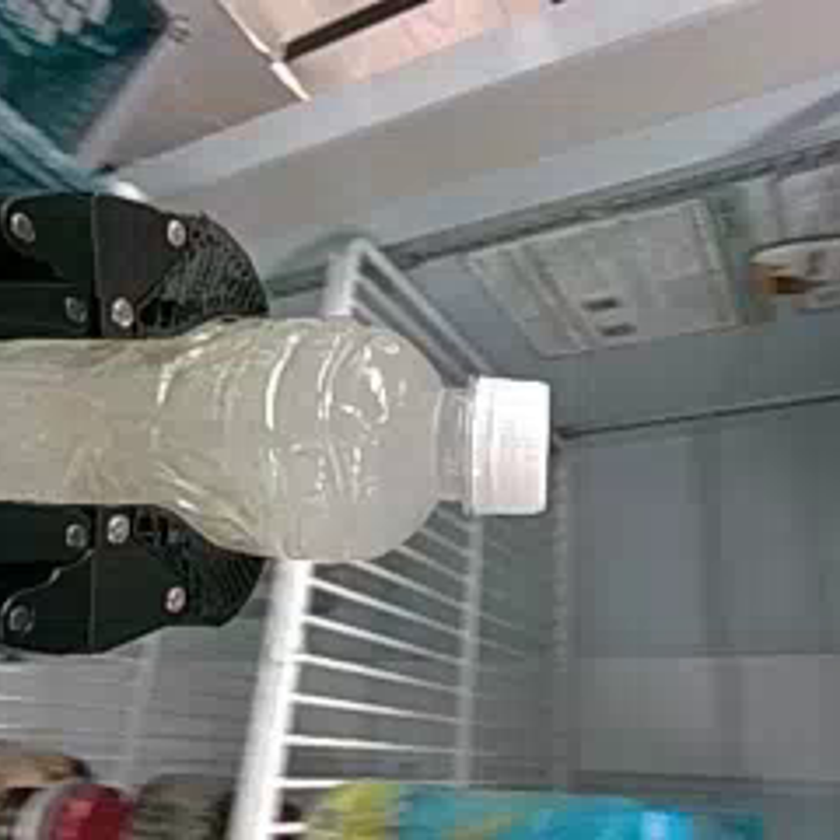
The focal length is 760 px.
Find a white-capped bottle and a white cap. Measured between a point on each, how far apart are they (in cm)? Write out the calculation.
White-capped bottle: pixel (278, 428), depth ≈ 14.5 cm
White cap: pixel (509, 400), depth ≈ 16.4 cm
Offset across the image ≈ 4.5 cm
Depth offset = 16.4 - 14.5 = 1.9 cm
Distance = sqrt(offset across the image^2 + depth offset^2) = sqrt(4.5^2 + 1.9^2) = 4.9 cm
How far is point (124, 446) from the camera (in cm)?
14.0
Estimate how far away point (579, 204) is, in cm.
40.0
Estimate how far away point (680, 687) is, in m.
0.572
